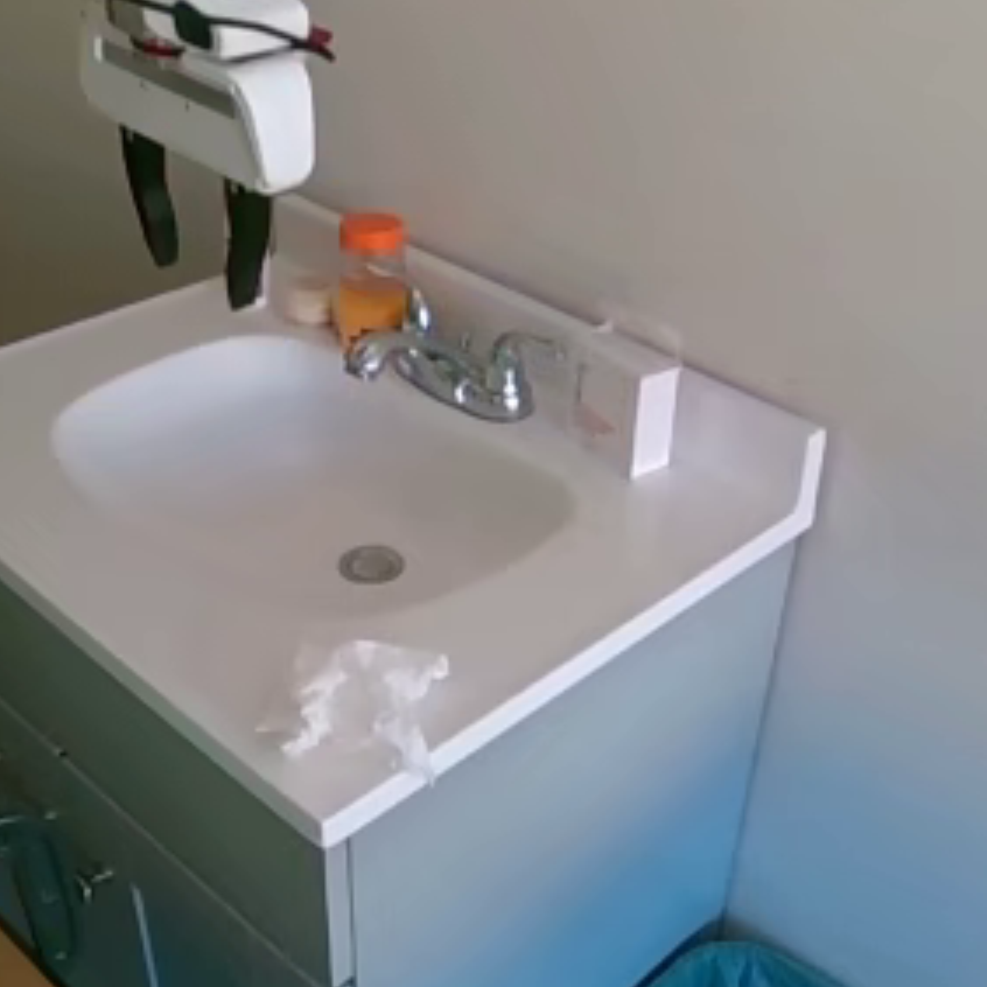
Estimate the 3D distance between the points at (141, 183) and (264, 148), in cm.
16.1
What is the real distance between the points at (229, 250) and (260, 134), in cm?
10.5
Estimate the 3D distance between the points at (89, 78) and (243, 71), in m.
0.178
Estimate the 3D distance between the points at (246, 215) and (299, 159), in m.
0.063
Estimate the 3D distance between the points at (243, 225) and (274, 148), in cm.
7.5
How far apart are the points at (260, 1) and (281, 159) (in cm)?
8.7
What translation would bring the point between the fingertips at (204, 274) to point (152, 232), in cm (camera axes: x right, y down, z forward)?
-3.6, -2.9, 0.2
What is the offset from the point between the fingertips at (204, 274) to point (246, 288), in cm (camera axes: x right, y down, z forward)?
3.5, 1.6, -3.2
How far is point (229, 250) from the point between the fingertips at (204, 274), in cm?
6.0
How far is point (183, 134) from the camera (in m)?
0.850
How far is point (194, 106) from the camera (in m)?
0.831
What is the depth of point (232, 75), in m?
0.781
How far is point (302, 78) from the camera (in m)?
0.803
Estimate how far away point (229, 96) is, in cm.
80.7
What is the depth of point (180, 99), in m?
0.838
